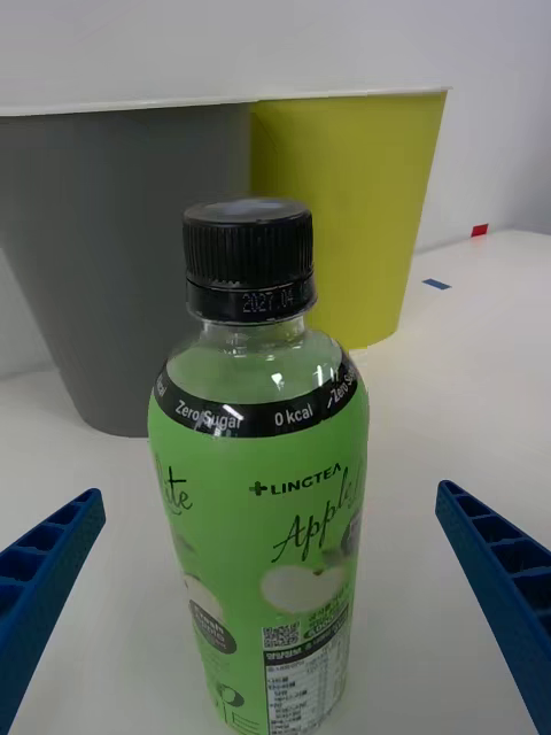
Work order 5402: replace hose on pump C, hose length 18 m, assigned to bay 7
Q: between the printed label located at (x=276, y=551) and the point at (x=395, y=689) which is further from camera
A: the point at (x=395, y=689)
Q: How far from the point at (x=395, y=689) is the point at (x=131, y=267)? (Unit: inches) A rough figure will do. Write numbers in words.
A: ten inches
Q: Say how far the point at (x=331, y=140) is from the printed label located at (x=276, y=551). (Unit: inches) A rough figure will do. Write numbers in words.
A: thirteen inches
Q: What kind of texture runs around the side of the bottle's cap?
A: Fine vertical ridges
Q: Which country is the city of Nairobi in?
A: Nairobi is in Kenya.
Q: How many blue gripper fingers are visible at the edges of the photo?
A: There are two blue gripper fingers.
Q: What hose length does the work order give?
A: 18 m
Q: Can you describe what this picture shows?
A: A green drink bottle with a black cap stands on a white surface between two blue gripper fingers, with a grey bin and a yellow bin behind it.
